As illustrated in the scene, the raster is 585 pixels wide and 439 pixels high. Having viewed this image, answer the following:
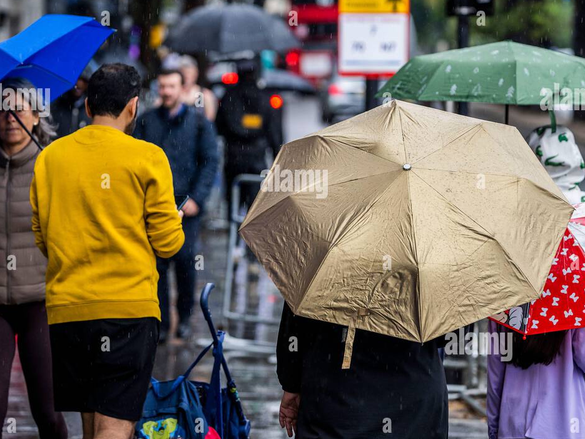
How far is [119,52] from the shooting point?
43086mm

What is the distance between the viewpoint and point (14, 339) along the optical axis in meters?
11.0

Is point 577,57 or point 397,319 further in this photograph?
point 577,57

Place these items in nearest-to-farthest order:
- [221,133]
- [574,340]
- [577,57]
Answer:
[574,340] < [577,57] < [221,133]

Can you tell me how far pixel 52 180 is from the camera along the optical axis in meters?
9.38

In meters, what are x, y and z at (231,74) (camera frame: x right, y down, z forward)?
(-0.77, -1.83, 30.84)

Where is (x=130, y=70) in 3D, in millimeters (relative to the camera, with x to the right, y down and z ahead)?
(-641, -589, 9670)

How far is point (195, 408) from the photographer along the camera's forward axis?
9.43 metres

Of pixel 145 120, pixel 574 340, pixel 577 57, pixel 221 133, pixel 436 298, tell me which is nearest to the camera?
pixel 436 298

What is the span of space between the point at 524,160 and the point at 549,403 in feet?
4.73

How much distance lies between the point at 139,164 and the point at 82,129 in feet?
1.27

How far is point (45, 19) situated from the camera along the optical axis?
36.3 ft

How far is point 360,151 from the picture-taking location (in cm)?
795

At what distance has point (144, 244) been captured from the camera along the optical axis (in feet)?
30.8

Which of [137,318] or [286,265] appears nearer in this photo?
[286,265]

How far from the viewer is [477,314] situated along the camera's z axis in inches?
290

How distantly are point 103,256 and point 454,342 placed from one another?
3175mm

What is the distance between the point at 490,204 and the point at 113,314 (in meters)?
2.13

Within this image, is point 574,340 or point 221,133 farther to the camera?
point 221,133

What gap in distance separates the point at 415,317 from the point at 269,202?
0.86 meters

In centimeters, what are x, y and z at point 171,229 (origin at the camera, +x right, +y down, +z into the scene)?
(-46, 4, 941)

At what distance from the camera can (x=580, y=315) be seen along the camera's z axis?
8579 mm

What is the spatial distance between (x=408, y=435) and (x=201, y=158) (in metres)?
10.3
